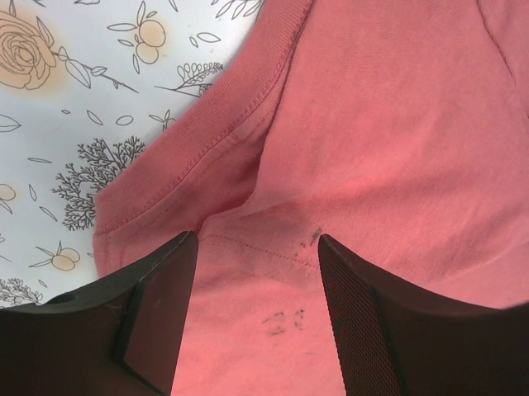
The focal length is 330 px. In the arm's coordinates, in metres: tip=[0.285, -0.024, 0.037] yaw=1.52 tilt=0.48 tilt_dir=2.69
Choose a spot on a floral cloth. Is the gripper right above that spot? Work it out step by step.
Floral cloth: pixel (100, 73)
Going straight down, the gripper lands at: (248, 222)
Offset right in the picture: about -0.059 m
Offset up in the picture: about 0.071 m
Picture right, in the arm's axes = (cos(yaw), sin(yaw)) = (cos(1.52), sin(1.52)) = (0.051, 0.999)
Picture up, in the arm's axes = (-sin(yaw), cos(yaw)) = (-0.999, 0.051)
Move = offset right * picture right + offset up * picture up = -0.059 * (0.051, 0.999) + 0.071 * (-0.999, 0.051) = (-0.074, -0.055) m
New position = tip + move = (0.285, -0.024) + (-0.074, -0.055) = (0.211, -0.079) m
Length of the move = sqrt((-0.074)^2 + (-0.055)^2) = 0.092 m
Lined up (within 0.02 m)? 0.092 >= 0.02, so no
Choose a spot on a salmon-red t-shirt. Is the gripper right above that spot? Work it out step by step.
Salmon-red t-shirt: pixel (364, 123)
Going straight down, the gripper lands at: (248, 222)
Offset right in the picture: about 0.057 m
Offset up in the picture: about 0.048 m
Picture right, in the arm's axes = (cos(yaw), sin(yaw)) = (cos(1.52), sin(1.52)) = (0.051, 0.999)
Picture up, in the arm's axes = (-sin(yaw), cos(yaw)) = (-0.999, 0.051)
Move = offset right * picture right + offset up * picture up = 0.057 * (0.051, 0.999) + 0.048 * (-0.999, 0.051) = (-0.045, 0.059) m
New position = tip + move = (0.285, -0.024) + (-0.045, 0.059) = (0.240, 0.035) m
Length of the move = sqrt((-0.045)^2 + 0.059^2) = 0.074 m
Lined up (within 0.02 m)? 0.074 >= 0.02, so no
